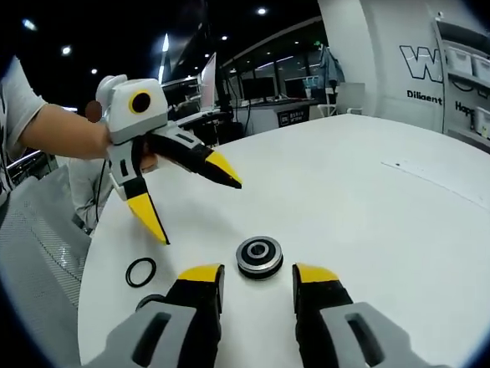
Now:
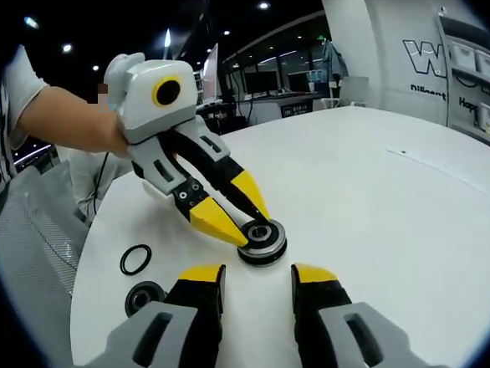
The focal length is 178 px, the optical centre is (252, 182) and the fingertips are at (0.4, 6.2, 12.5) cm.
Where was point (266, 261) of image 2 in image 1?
[264, 276]
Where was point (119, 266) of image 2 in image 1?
[124, 278]
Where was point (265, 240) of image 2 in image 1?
[263, 257]
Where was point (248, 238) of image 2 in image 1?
[247, 255]
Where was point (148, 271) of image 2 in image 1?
[154, 284]
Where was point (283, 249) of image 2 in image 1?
[279, 265]
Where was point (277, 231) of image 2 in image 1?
[274, 248]
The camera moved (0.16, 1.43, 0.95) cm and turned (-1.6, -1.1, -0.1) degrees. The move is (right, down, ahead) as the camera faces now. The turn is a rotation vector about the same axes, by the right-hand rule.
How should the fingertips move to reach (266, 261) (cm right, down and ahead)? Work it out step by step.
In image 1: (264, 276)
Lens distortion: too large to triangulate
Depth by eye: about 12.7 cm
Right of the camera: about 1.1 cm
Down from the camera: about 6.1 cm
Offset = (right, down, depth) - fingertips = (1.1, 6.1, 12.7) - (0.4, 6.2, 12.5) = (0.7, -0.1, 0.2) cm
Would the fingertips close on that exact spot? yes
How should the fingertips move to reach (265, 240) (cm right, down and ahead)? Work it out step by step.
In image 1: (263, 257)
Lens distortion: too large to triangulate
Depth by eye: about 13.1 cm
Right of the camera: about 1.0 cm
Down from the camera: about 4.5 cm
Offset = (right, down, depth) - fingertips = (1.0, 4.5, 13.1) - (0.4, 6.2, 12.5) = (0.6, -1.7, 0.6) cm
Would the fingertips close on that exact spot? maybe
